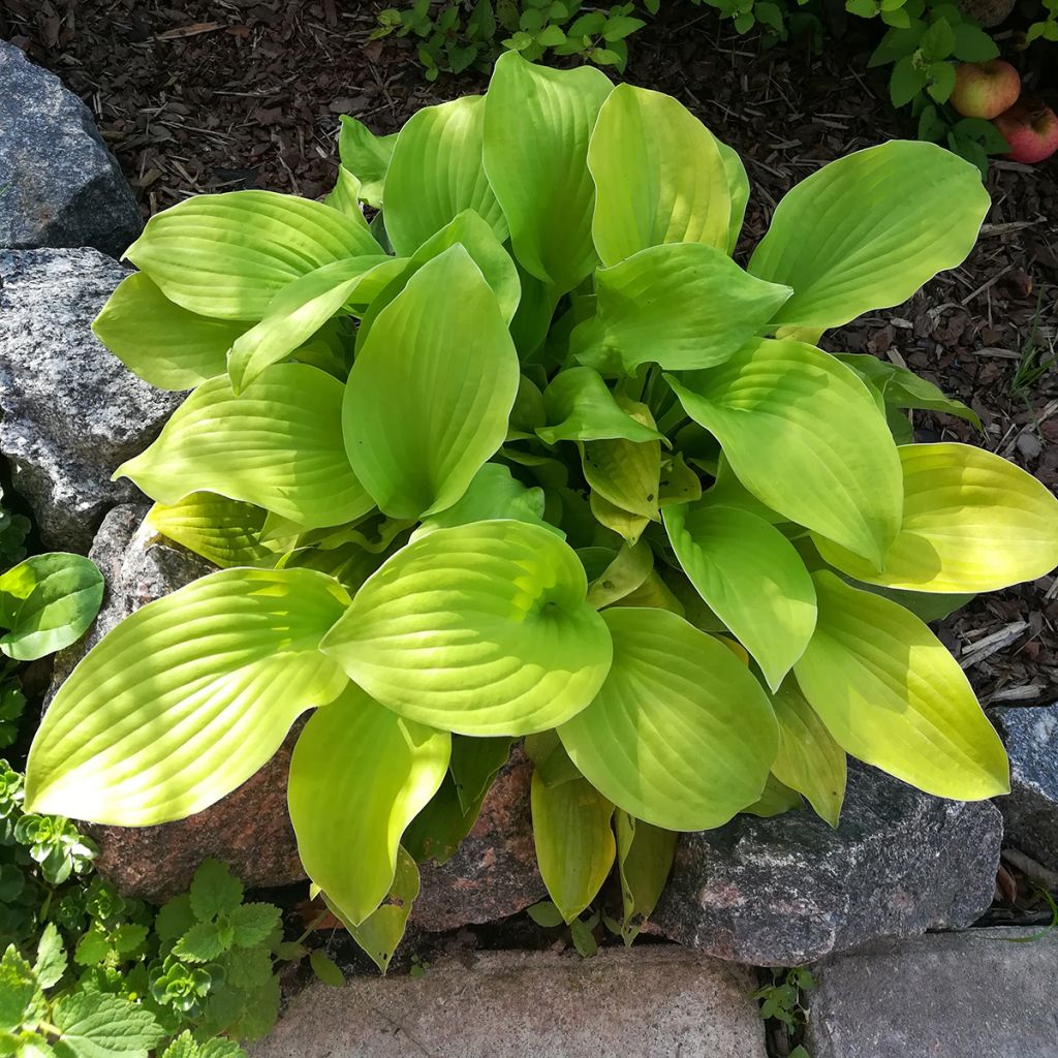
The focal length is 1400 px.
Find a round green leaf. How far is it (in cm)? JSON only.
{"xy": [476, 630], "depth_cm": 87.6}
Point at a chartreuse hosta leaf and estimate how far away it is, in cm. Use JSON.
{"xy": [187, 696], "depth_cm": 92.1}
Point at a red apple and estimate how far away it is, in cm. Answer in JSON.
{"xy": [985, 88], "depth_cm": 138.9}
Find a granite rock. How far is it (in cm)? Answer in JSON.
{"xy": [832, 876], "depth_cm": 109.0}
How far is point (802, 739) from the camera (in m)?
1.036
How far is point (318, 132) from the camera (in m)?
1.471
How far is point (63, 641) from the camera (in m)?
1.051
